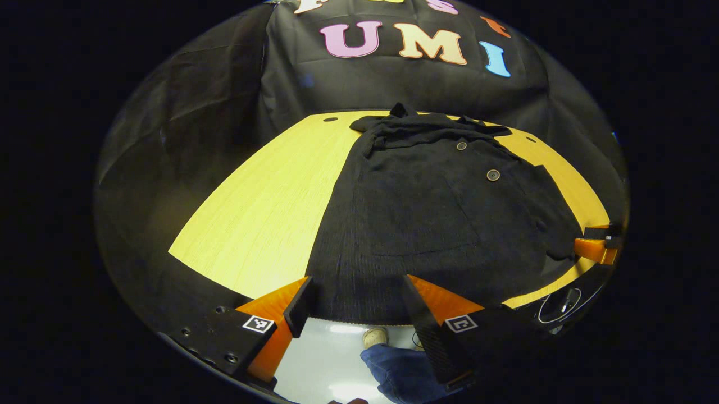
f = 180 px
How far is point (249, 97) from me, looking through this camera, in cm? 55.7 centimetres.
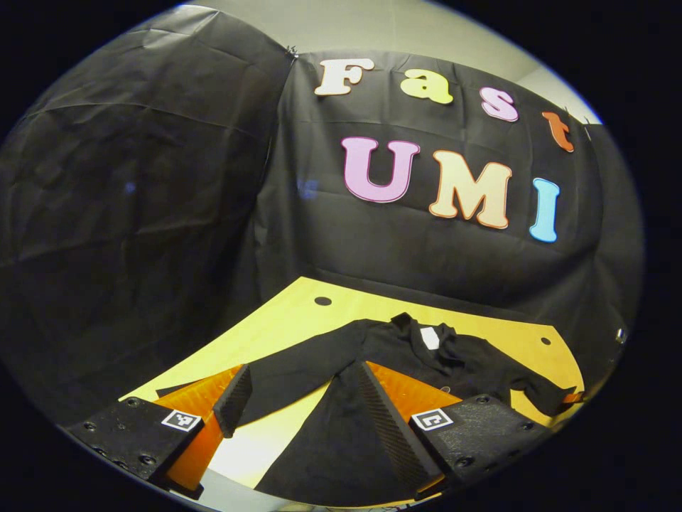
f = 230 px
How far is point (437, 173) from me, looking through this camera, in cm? 71.7 centimetres.
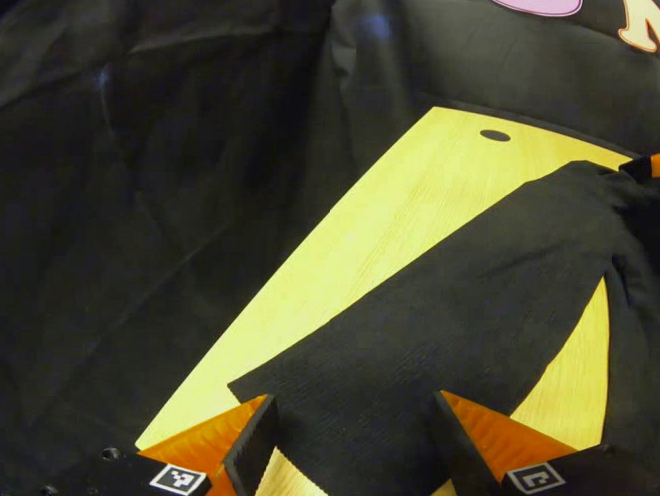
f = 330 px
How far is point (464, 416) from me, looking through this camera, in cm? 10.1 centimetres.
